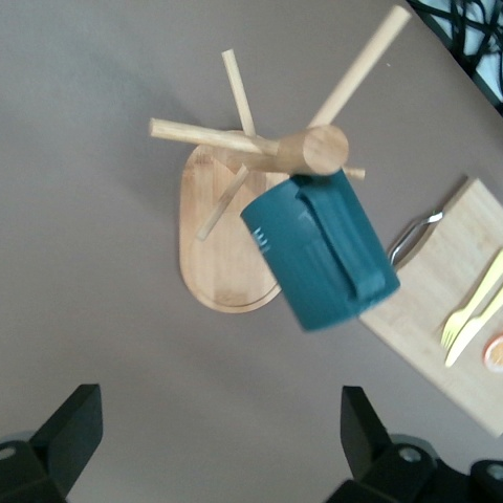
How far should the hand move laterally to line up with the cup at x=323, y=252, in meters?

0.056 meters right

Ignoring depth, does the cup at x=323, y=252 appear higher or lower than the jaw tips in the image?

higher

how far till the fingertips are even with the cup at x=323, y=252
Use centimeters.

approximately 8.6 centimeters

